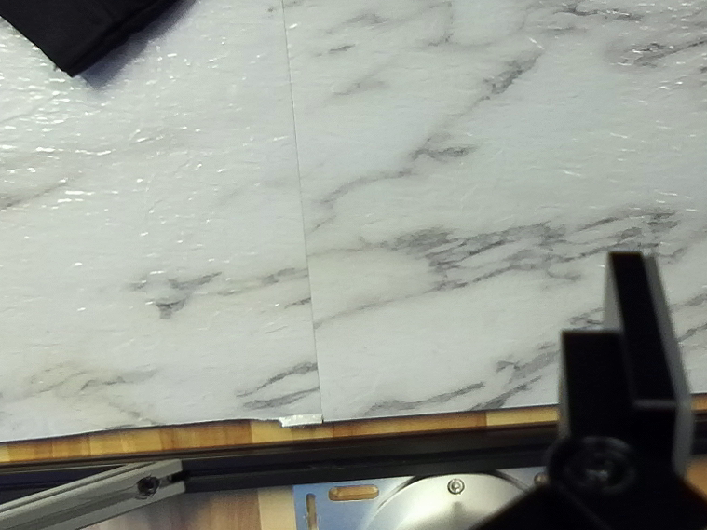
- Estimate the distance from the camera to the surface at x=207, y=316.
- About 565 mm
- Estimate the distance from the camera to the surface at x=352, y=352.
- About 559 mm
- Estimate the distance from the camera to the surface at x=31, y=482.
- About 588 mm
- Estimate the distance from the camera to the surface at x=195, y=465.
- About 574 mm
